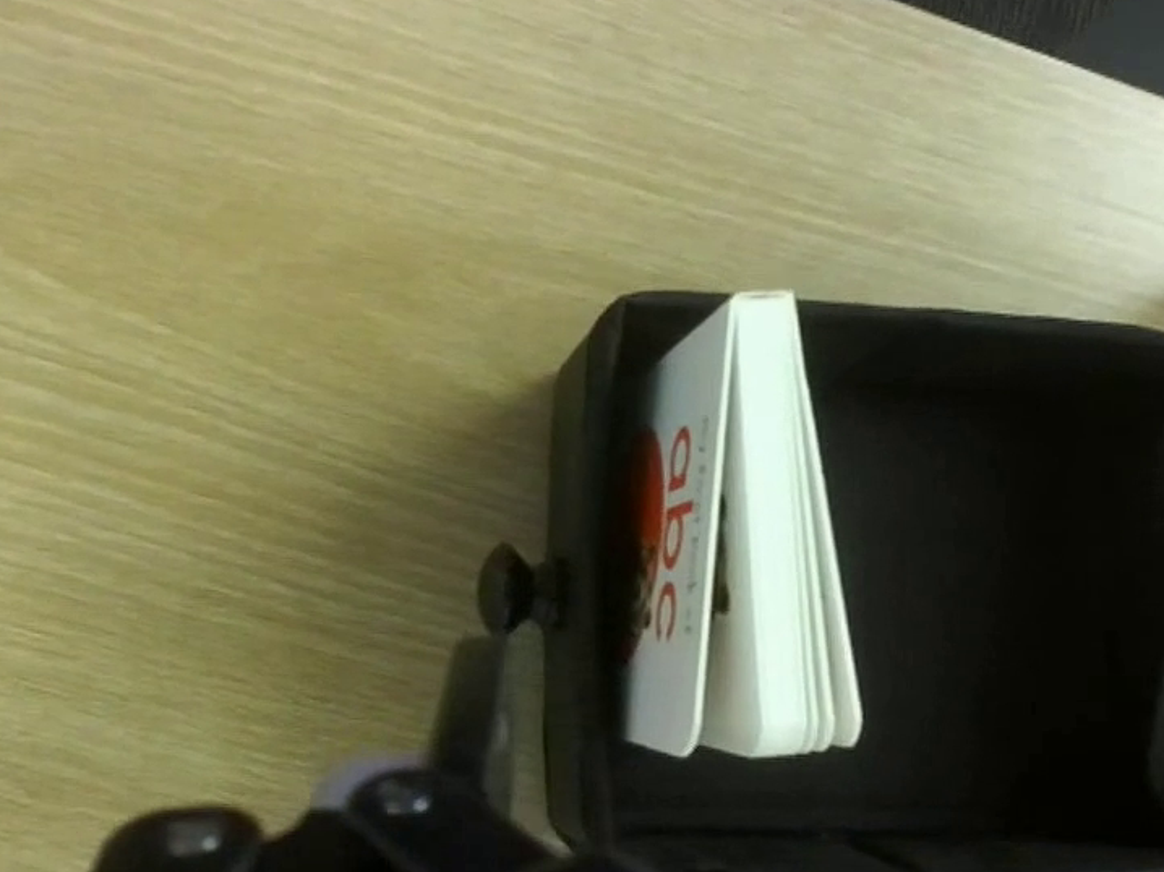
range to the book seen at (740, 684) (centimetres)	23.3
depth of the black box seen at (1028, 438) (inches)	14.2
